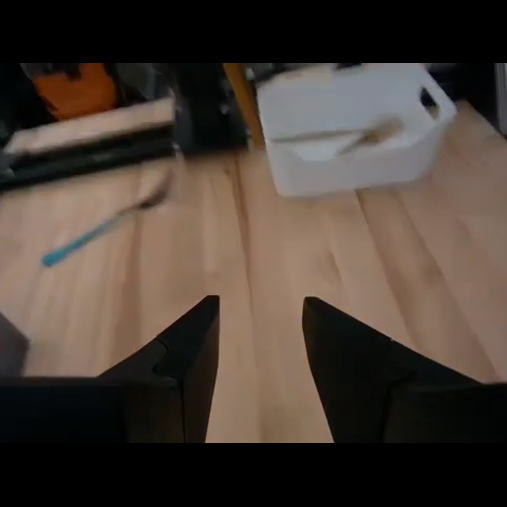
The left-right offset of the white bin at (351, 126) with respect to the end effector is 13.8 cm to the right.
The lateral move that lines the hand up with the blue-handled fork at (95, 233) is 19.6 cm to the left.
